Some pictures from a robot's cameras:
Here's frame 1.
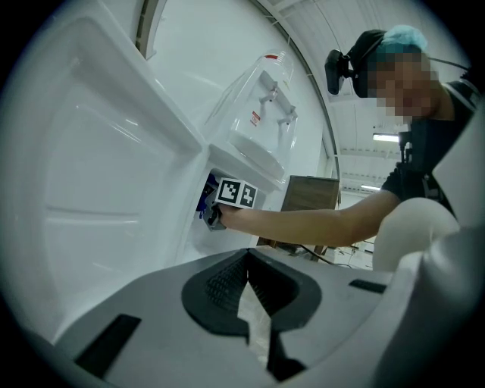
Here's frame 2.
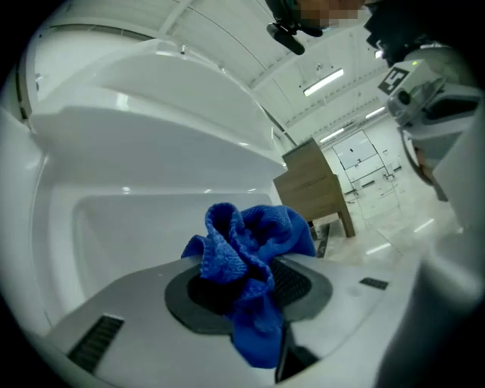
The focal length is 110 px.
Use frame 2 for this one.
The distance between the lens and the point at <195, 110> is 77 mm.
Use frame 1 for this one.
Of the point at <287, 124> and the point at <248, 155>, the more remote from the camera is the point at <287, 124>.
